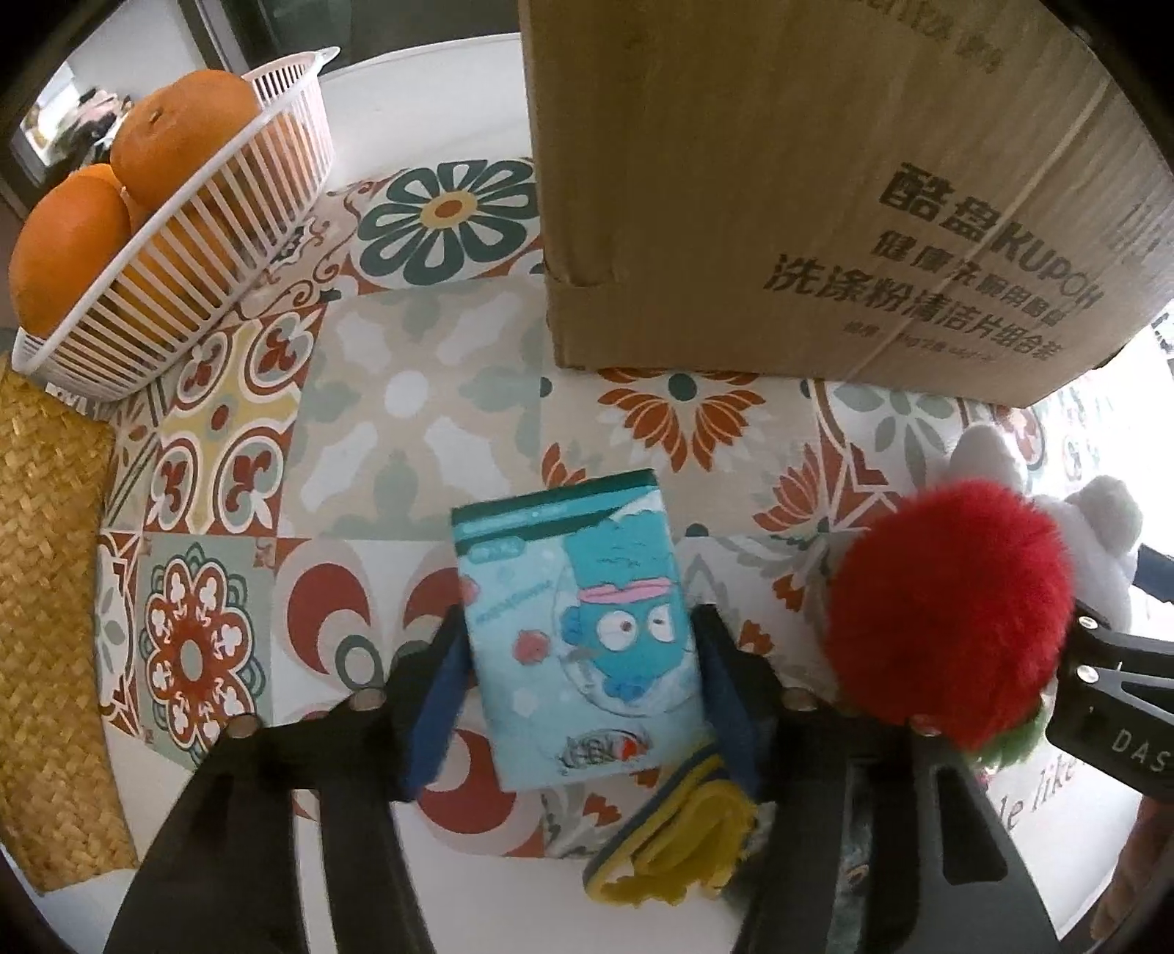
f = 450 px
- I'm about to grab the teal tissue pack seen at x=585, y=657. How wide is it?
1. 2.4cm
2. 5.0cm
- 2.
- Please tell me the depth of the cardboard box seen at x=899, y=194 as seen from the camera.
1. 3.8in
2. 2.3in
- 2.
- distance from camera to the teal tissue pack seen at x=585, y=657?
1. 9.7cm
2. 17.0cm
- 1.
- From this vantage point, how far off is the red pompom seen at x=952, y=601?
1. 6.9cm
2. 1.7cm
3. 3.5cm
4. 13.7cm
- 1.
